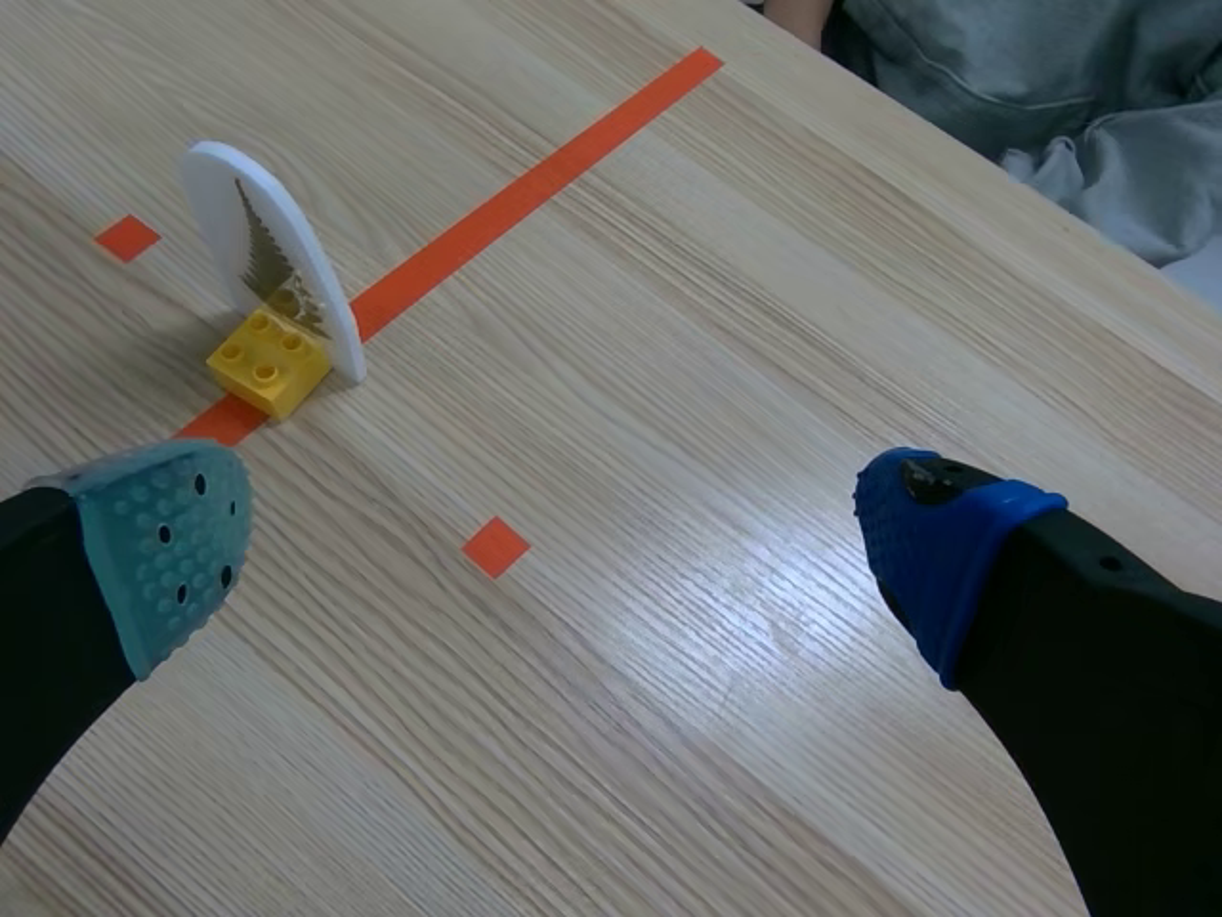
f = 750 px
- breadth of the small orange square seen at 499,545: 2.0 centimeters
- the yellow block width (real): 3.7 centimeters
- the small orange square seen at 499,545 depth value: 30.9 centimeters
